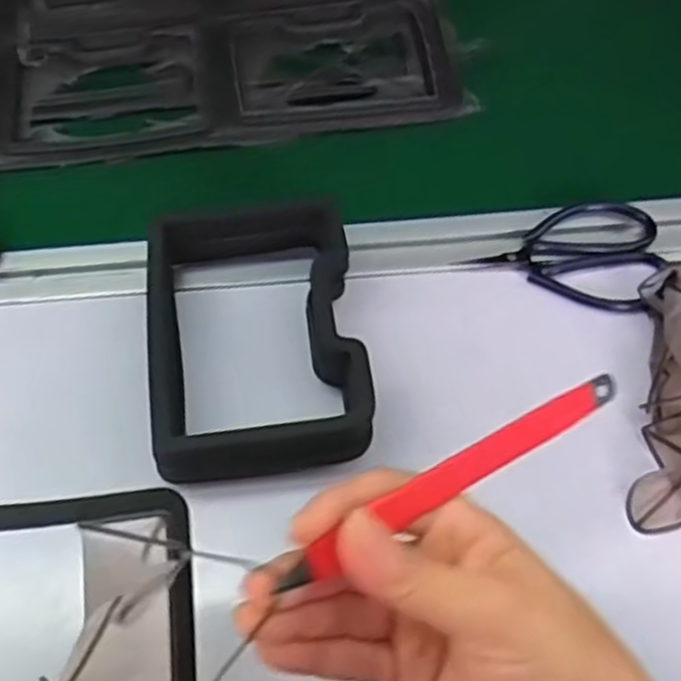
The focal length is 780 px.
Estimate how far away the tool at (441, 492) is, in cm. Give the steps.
Opposite edges: (277, 587), (610, 378)
Real size across the line of sight ≈ 13.1 cm
Size in the image = √((610 - 277)² + (587 - 378)²) = 393 px
Depth = focal length · real size / size in the image = 780 · 13.1 / 393 = 26.0 cm
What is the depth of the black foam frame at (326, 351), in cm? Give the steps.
Opposite edges: (259, 208), (259, 477)
Real size across the line of sight ≈ 14.2 cm
Size in the image = 477 - 208 = 269 px
Depth = focal length · real size / size in the image = 780 · 14.2 / 269 = 41.2 cm
